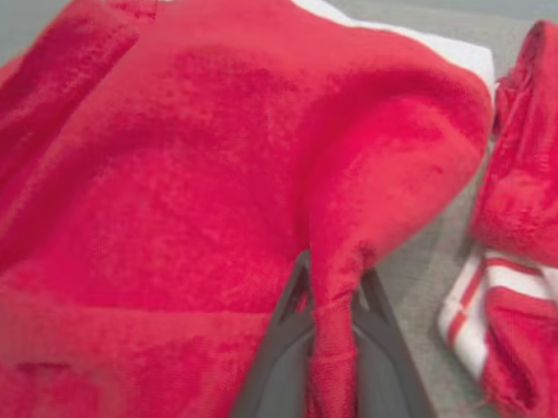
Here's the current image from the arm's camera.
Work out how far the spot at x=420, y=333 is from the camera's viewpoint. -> 12.8 cm
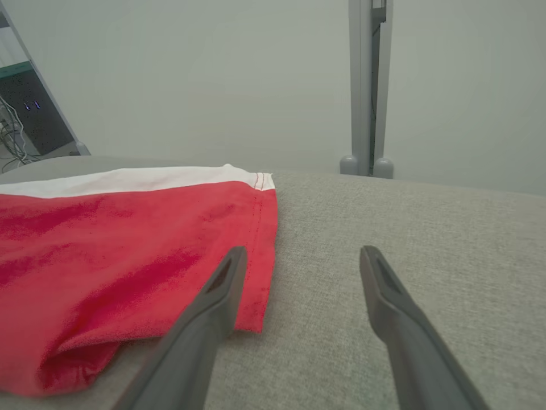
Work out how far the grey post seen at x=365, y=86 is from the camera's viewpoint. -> 52.2 cm
